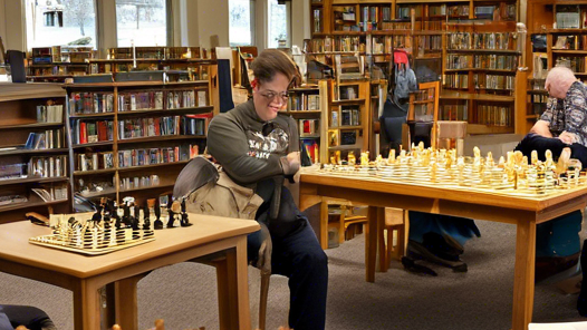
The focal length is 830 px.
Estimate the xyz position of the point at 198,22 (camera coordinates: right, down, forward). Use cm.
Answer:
(-165, -248, 1451)

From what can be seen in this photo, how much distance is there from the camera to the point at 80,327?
2.56 m

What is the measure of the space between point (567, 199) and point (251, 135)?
149 cm

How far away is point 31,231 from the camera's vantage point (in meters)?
3.04

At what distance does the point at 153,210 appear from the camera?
11.0ft

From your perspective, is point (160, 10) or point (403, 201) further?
point (160, 10)

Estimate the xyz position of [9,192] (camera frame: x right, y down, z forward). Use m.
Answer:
(-2.36, 0.22, 7.14)

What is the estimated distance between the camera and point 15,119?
6971 mm

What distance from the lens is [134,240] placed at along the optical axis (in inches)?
112

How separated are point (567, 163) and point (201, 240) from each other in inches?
86.3

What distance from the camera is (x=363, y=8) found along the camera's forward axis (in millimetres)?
15418

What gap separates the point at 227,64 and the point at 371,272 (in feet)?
11.4

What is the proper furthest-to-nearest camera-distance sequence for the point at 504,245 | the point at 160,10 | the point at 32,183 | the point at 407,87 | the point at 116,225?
the point at 160,10
the point at 407,87
the point at 32,183
the point at 504,245
the point at 116,225

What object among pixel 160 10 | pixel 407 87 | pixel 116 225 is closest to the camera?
pixel 116 225

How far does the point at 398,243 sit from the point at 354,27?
420 inches

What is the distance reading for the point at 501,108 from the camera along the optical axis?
13.8 meters

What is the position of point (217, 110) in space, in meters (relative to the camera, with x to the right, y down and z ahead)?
(-0.80, -0.57, 8.81)

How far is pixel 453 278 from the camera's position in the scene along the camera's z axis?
4955mm

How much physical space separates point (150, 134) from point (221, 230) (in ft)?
18.6

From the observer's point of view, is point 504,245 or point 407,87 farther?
point 407,87

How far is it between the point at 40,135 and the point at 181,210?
4123mm

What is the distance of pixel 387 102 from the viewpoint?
333 inches

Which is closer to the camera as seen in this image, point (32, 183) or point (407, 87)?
point (32, 183)
